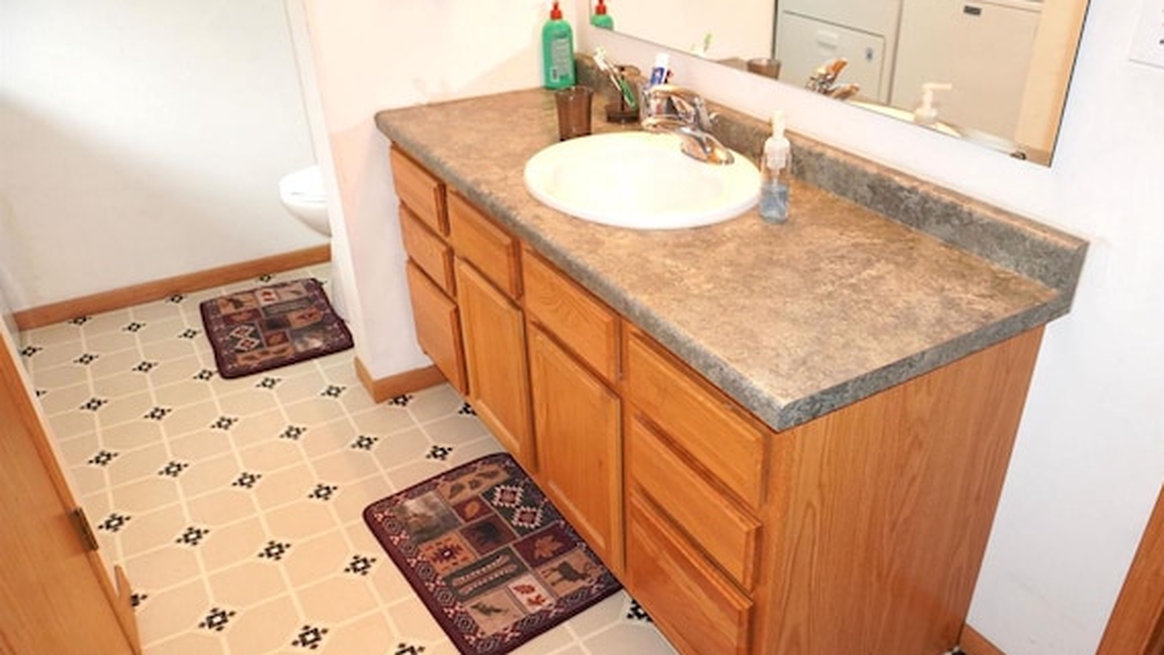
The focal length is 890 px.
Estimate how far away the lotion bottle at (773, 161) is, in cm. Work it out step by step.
Edges: (778, 112), (773, 222)
Physical size ≈ 19.4 cm
Size in pixels = √((778 − 773)² + (222 − 112)²) = 110 px
Distance = focal length × physical size ÷ size in pixels = 890 × 19.4 ÷ 110 = 157.0 cm
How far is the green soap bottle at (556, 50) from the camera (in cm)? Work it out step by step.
Edges: (555, 0), (560, 90)
Physical size ≈ 23.1 cm
Size in pixels = √((560 − 555)² + (90 − 0)²) = 90 px
Distance = focal length × physical size ÷ size in pixels = 890 × 23.1 ÷ 90 = 228.4 cm
